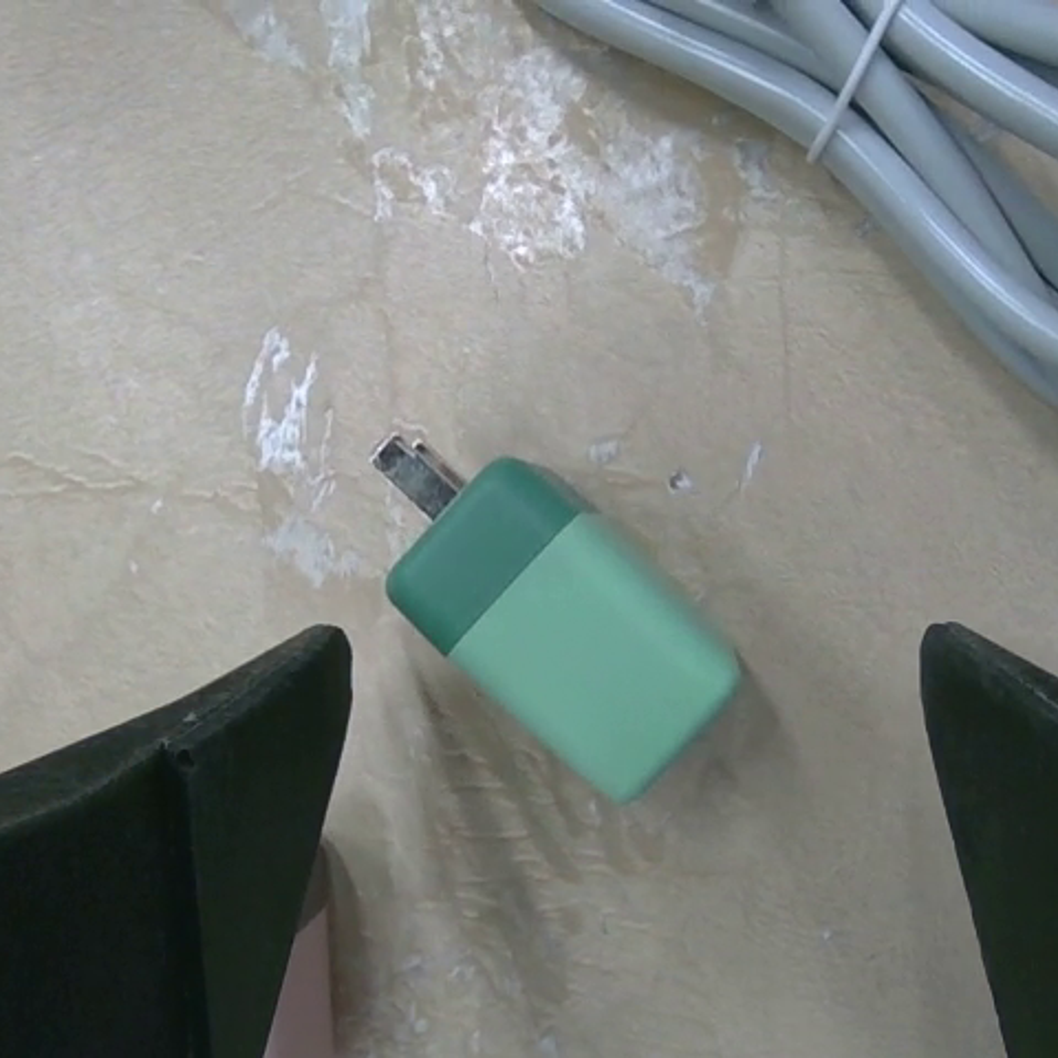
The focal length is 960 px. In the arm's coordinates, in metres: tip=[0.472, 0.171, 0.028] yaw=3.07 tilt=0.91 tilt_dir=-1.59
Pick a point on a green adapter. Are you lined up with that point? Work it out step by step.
Green adapter: pixel (538, 600)
Spot straight below the gripper: (633, 642)
Offset right in the image ≈ -0.010 m
Offset up in the image ≈ 0.007 m
Image right, in the arm's axes = (cos(yaw), sin(yaw)) = (cos(3.07), sin(3.07)) = (-0.997, 0.072)
Image up, in the arm's axes = (-sin(yaw), cos(yaw)) = (-0.072, -0.997)
Move = offset right × image right + offset up × image up = -0.010 × (-0.997, 0.072) + 0.007 × (-0.072, -0.997) = (0.009, -0.008) m
New position = tip + move = (0.472, 0.171) + (0.009, -0.008) = (0.481, 0.163) m
Length of the move = √(0.009² + (-0.008)²) = 0.012 m
Lined up (within 0.02 m)? 0.012 < 0.02, so yes
